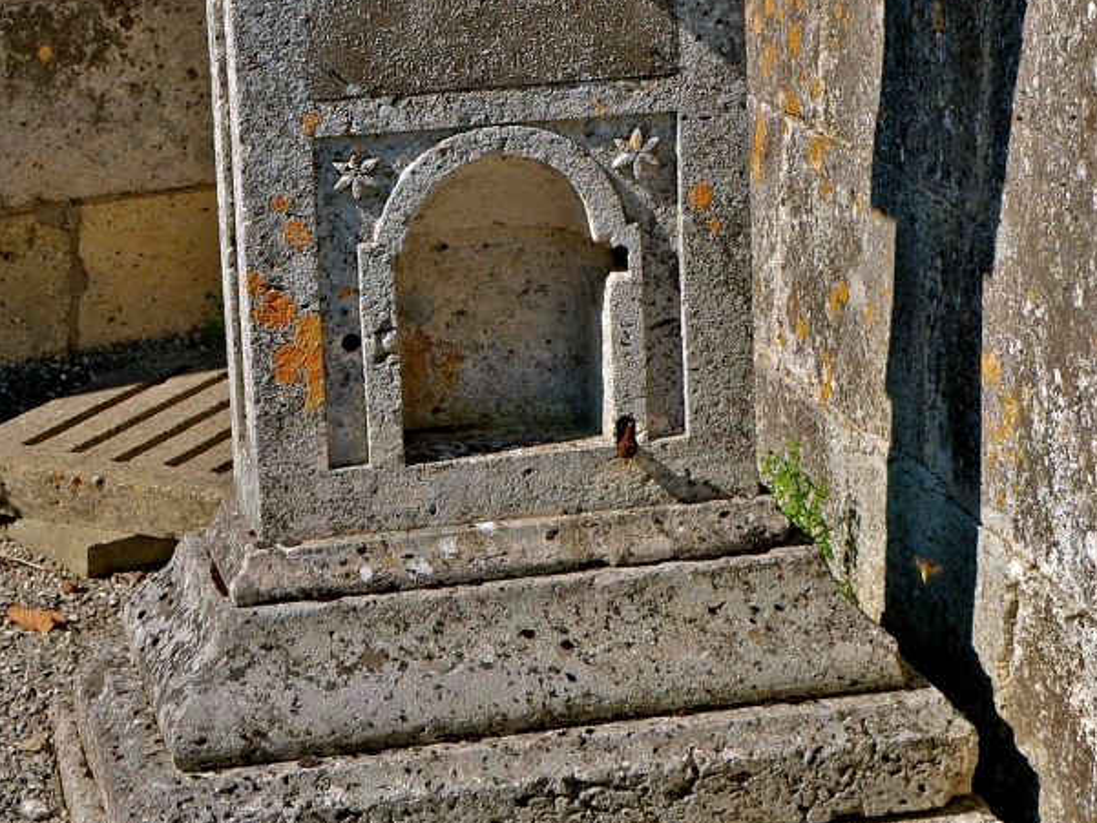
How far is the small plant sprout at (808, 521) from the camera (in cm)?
385.2
